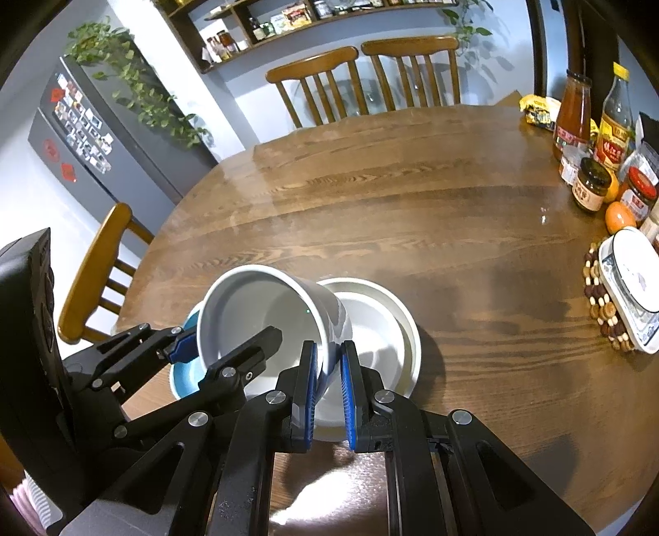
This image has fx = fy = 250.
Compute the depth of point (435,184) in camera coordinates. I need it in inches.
12.6 in
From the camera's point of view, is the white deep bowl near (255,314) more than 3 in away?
yes
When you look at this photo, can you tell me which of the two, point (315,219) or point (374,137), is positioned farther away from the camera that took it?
point (374,137)
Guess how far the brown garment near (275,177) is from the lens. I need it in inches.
not in frame
